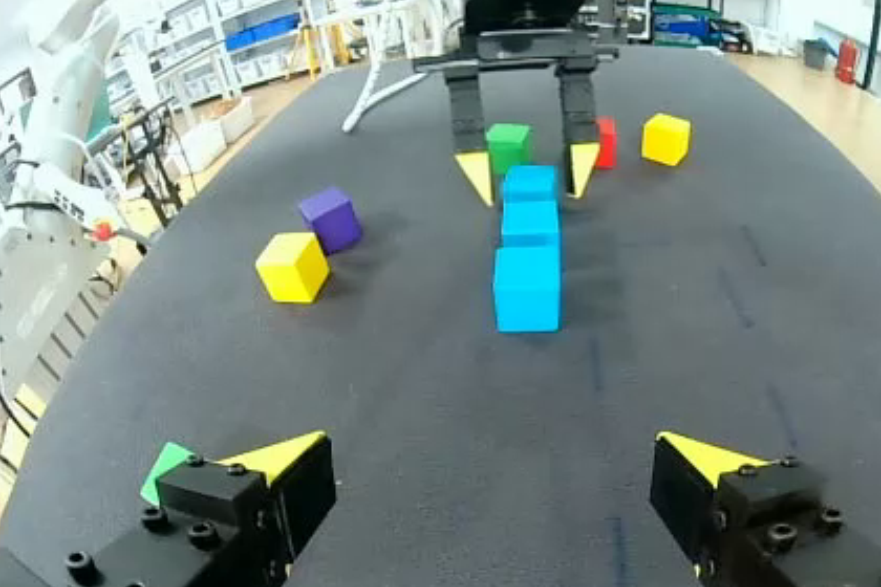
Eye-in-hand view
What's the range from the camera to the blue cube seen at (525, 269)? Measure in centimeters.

20.6 centimeters

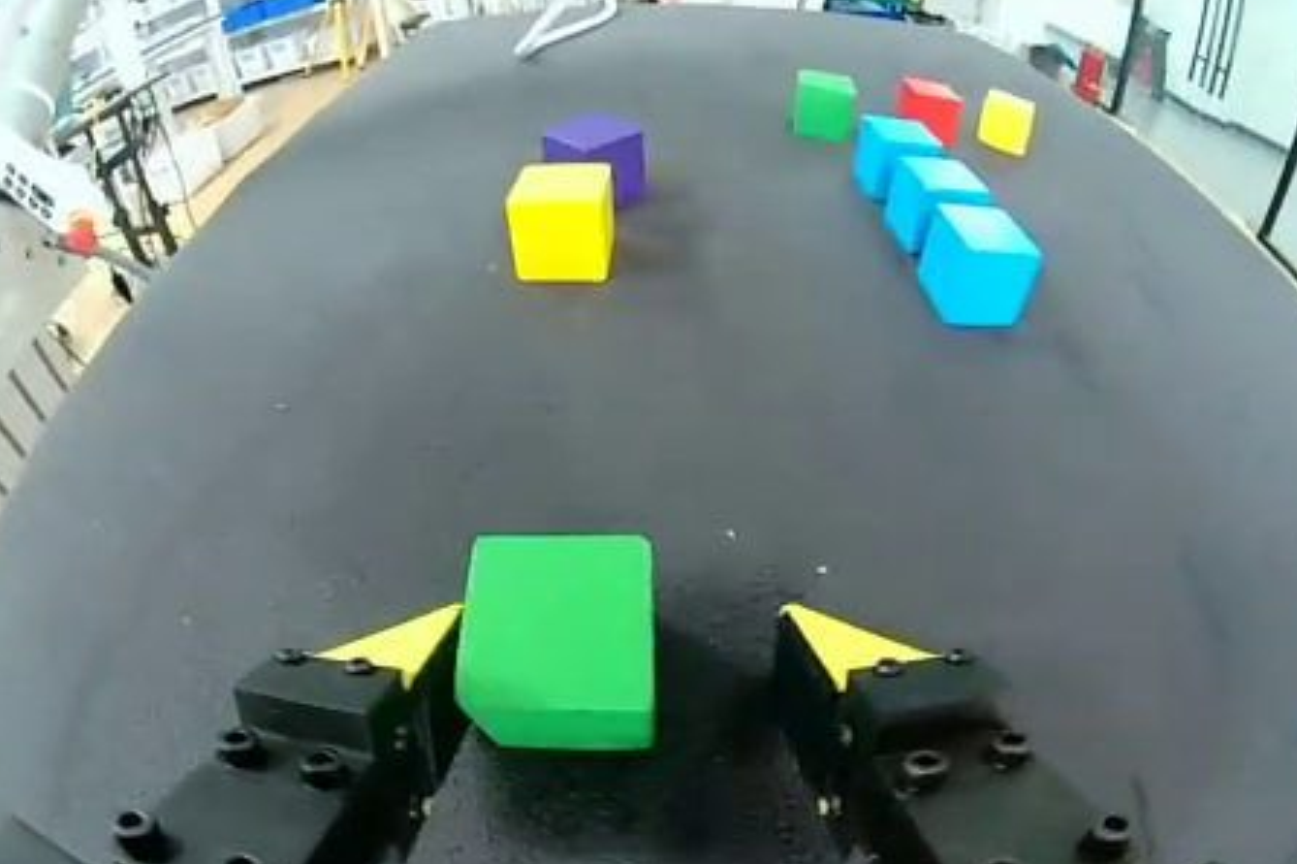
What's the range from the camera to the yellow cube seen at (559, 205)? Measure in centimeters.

18.2 centimeters

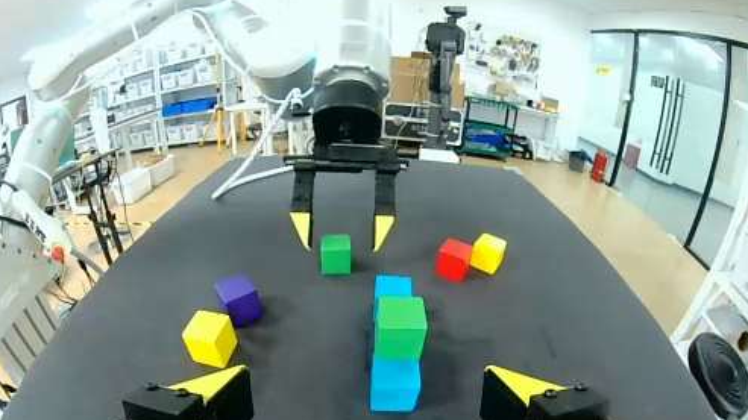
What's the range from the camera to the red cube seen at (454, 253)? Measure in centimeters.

32.3 centimeters

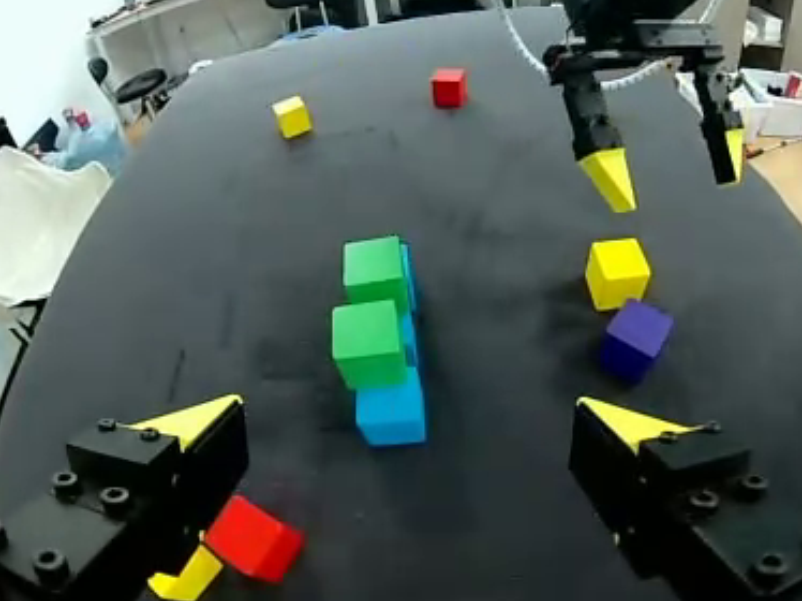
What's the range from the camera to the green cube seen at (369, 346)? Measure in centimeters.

19.7 centimeters

